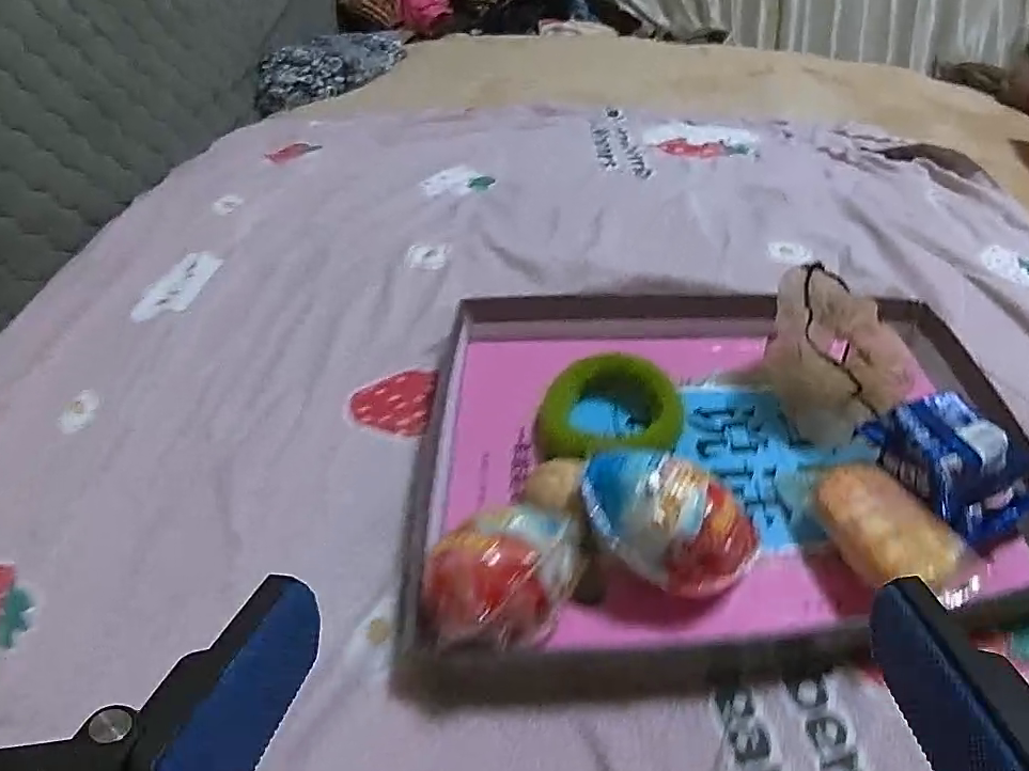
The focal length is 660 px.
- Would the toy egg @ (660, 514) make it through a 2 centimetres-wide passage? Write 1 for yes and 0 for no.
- 0
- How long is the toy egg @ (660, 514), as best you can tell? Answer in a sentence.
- I'd put the toy egg @ (660, 514) at 8 centimetres.
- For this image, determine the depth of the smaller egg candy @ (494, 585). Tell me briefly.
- Approximately 22 centimetres.
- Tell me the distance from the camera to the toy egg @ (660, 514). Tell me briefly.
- Maybe 24 centimetres.
